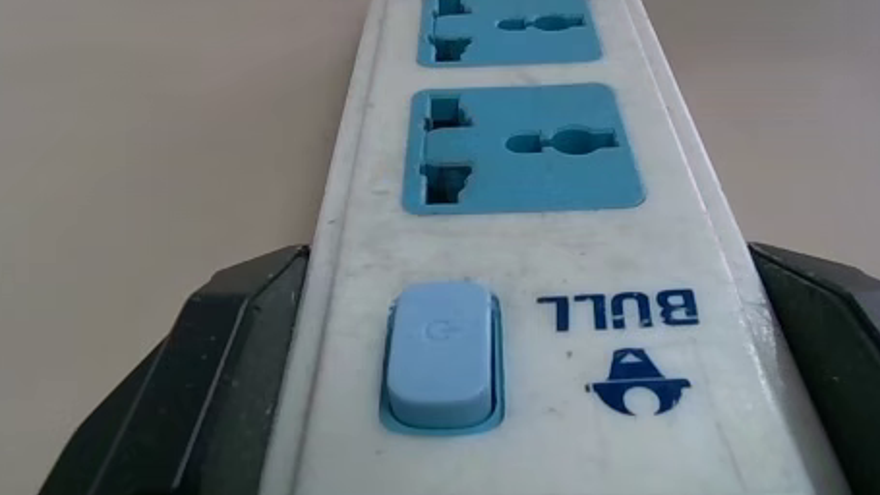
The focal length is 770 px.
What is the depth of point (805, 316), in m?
0.08
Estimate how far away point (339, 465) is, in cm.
7.1
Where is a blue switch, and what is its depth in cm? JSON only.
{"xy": [441, 370], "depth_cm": 7.5}
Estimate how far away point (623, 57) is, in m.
0.14
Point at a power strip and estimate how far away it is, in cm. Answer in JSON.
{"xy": [550, 445], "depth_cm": 7.2}
